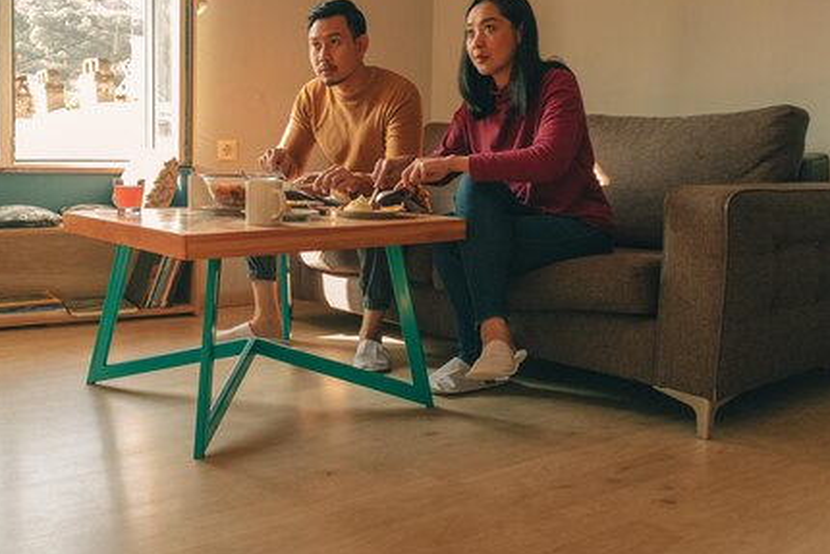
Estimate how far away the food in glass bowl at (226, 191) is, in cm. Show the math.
Endpoints: (202, 179), (246, 179)
Real span ~ 10.3 cm
Span in the image = 246 - 202 = 44 px
Focal length ~ 860 px
Depth = focal length * real span / span in the image = 860 * 10.3 / 44 = 201.3 cm
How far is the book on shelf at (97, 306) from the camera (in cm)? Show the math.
Endpoints: (65, 308), (138, 308)
Real span ~ 26.1 cm
Span in the image = 138 - 65 = 73 px
Depth = focal length * real span / span in the image = 860 * 26.1 / 73 = 307.5 cm
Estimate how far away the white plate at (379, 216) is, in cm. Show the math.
Endpoints: (339, 215), (410, 215)
Real span ~ 15.5 cm
Span in the image = 410 - 339 = 71 px
Depth = focal length * real span / span in the image = 860 * 15.5 / 71 = 187.7 cm
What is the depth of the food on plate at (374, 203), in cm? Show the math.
Endpoints: (342, 208), (404, 207)
Real span ~ 13.9 cm
Span in the image = sqrt((404 - 342)**2 + (208 - 207)**2) = 62 px
Depth = focal length * real span / span in the image = 860 * 13.9 / 62 = 192.8 cm
